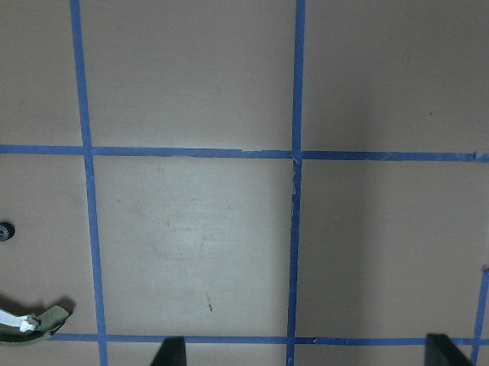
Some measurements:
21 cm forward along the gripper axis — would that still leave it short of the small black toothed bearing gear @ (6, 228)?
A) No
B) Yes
B
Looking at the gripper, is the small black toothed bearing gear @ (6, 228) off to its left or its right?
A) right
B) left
B
